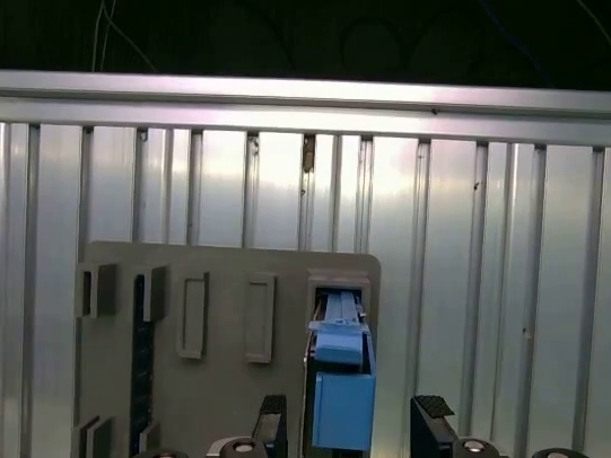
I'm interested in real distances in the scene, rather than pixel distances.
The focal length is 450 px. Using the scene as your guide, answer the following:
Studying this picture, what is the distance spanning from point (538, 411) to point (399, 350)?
107mm

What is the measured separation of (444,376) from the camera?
30.9 cm

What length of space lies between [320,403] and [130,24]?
127.9cm

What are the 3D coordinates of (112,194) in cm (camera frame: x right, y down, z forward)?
(-13.8, -2.5, 32.5)

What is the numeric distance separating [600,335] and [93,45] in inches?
51.23

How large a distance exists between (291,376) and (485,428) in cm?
14.2

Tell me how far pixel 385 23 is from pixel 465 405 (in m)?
1.05

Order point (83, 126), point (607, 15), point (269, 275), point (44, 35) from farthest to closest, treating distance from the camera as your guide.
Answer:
point (44, 35) > point (607, 15) > point (83, 126) > point (269, 275)

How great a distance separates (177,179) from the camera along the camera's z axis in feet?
1.06

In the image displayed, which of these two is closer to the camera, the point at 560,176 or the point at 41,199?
the point at 560,176

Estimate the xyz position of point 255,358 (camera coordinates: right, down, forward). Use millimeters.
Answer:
(-33, 87, 299)

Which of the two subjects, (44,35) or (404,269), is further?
(44,35)

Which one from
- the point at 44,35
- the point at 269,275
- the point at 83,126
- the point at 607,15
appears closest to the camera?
the point at 269,275

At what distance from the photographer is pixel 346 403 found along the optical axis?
0.15 metres

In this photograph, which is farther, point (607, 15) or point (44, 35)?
point (44, 35)

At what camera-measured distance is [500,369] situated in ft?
1.00

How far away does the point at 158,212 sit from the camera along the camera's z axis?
1.061 feet

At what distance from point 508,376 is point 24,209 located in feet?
1.21

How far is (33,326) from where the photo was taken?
33.0 centimetres

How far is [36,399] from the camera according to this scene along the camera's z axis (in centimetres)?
32.9

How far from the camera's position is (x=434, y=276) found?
1.017 feet

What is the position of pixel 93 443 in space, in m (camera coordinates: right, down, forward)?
(-0.142, 0.144, 0.297)

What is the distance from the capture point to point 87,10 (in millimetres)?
1199
